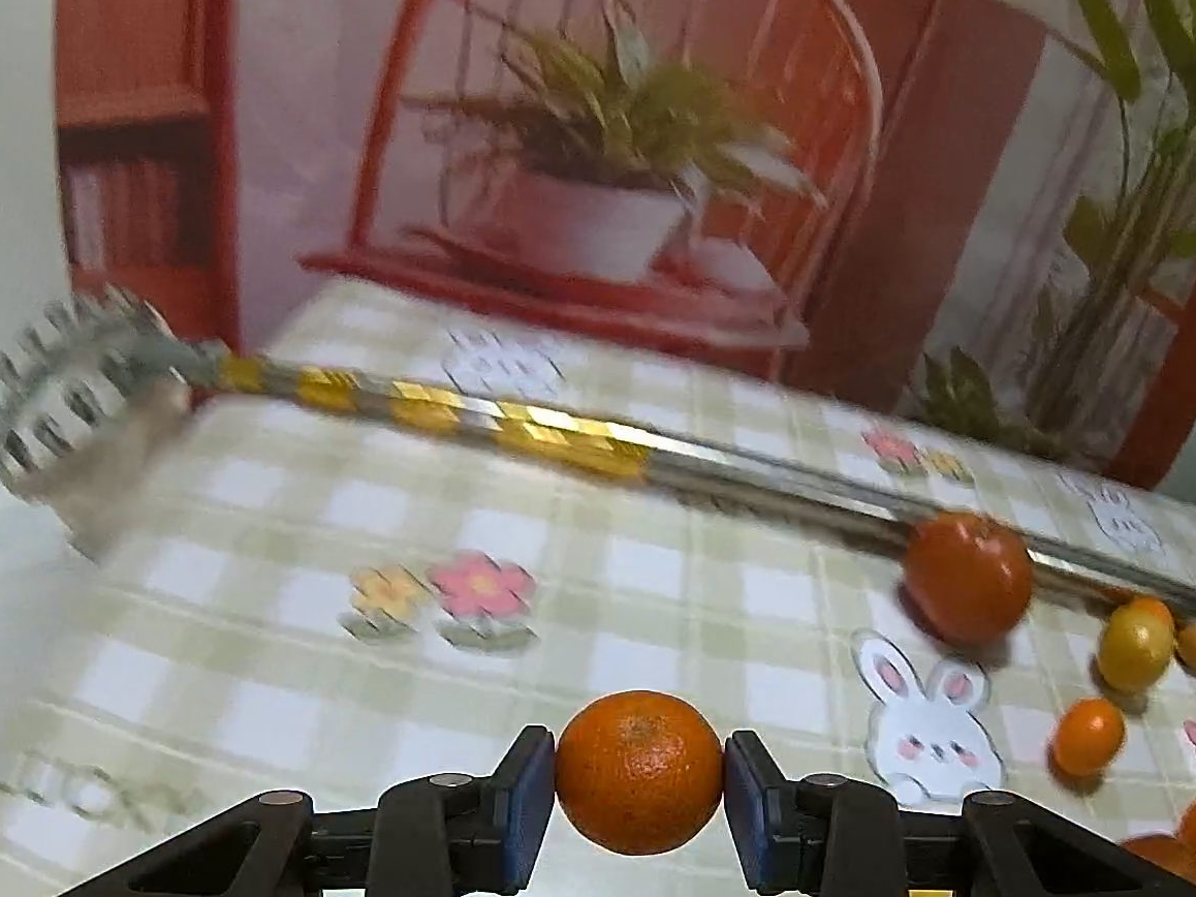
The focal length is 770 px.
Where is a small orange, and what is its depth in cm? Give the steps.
Location: (640, 761)
Endpoints: (638, 690), (638, 854)
Span in pixels = 854 - 690 = 164 px
Physical span ≈ 3.2 cm
Depth = focal length * physical span / span in pixels = 770 * 3.2 / 164 = 15.0 cm
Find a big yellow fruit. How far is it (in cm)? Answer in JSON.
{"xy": [1134, 649], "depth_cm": 33.4}
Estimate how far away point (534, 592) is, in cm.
32.3
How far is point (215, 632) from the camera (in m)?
0.268
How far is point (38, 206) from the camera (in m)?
0.549
